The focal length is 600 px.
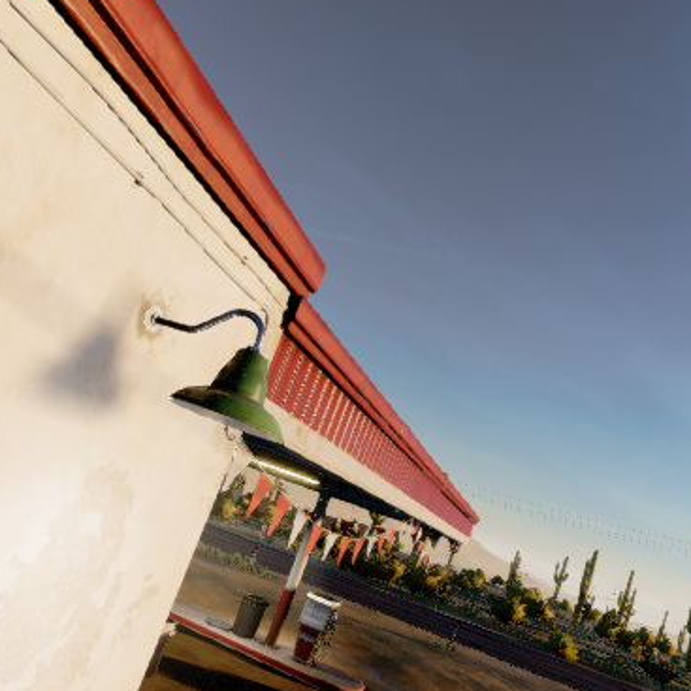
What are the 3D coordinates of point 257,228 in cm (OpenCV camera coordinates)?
(-41, -53, 302)

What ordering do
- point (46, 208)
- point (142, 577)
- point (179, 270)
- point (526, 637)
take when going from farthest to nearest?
point (526, 637) > point (142, 577) > point (179, 270) > point (46, 208)

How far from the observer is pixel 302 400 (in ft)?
13.4

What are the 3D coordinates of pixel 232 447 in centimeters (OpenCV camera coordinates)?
(-62, 59, 337)

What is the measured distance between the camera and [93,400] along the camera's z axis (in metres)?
2.37

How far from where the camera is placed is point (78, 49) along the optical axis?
204 cm

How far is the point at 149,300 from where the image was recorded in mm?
2537

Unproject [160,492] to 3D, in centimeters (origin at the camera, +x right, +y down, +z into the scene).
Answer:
(-87, 72, 287)

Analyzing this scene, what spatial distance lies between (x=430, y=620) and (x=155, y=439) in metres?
26.0

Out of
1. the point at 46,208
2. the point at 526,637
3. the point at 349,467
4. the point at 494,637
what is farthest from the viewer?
the point at 526,637

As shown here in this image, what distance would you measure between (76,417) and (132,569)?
0.93 meters

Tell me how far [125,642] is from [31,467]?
124 centimetres

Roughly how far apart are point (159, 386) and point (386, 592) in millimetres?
31993

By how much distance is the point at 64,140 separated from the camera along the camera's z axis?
2.05m

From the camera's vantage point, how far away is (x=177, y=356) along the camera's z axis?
9.09ft

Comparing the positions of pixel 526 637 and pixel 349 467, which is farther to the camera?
pixel 526 637

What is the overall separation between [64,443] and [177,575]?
1233mm

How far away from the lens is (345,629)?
714 inches

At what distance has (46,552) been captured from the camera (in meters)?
2.30

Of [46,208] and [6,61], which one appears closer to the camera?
[6,61]

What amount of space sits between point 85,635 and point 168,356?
129cm

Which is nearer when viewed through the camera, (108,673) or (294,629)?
(108,673)

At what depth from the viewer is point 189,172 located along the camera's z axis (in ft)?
8.51
